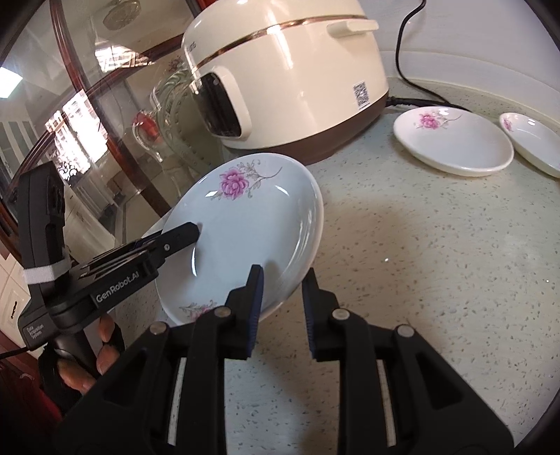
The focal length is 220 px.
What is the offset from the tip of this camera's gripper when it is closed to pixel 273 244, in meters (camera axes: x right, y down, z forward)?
(-0.007, -0.018, 0.023)

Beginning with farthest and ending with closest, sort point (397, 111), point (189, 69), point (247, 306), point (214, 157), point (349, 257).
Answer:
point (214, 157), point (397, 111), point (189, 69), point (349, 257), point (247, 306)

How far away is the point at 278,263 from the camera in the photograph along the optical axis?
0.464 ft

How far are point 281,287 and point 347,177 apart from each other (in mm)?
132

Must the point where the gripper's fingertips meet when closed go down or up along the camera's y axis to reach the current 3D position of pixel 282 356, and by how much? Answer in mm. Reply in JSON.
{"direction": "down", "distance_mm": 50}

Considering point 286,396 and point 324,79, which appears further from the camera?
point 324,79

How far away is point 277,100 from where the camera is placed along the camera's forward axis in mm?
184

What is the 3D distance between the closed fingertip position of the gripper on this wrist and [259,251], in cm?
3.3

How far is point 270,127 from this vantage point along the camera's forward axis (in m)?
0.203

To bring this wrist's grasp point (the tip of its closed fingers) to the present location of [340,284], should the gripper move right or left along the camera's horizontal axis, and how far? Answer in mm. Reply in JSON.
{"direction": "right", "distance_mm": 38}

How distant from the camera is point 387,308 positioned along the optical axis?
0.111 m

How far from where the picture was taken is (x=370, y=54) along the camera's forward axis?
192 millimetres

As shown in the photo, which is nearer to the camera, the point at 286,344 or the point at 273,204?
the point at 286,344

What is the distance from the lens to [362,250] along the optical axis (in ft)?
0.478

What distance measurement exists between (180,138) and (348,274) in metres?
0.658

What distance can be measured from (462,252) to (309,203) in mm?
119

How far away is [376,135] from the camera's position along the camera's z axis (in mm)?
240

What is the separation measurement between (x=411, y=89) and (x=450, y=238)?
30.5 cm

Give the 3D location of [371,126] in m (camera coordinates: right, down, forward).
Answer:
(0.126, -0.129, 0.260)

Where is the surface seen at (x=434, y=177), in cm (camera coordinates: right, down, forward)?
(14.5, -3.9, 16.2)

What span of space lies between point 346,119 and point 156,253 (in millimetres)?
228

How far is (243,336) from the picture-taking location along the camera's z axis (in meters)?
0.070

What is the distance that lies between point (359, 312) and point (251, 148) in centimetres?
20.1

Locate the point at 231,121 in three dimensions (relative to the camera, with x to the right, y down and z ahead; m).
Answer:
(-0.053, -0.103, 0.204)

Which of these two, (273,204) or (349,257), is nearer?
(349,257)

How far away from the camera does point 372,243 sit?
146 mm

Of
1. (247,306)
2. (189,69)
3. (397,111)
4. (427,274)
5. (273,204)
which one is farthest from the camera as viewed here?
(397,111)
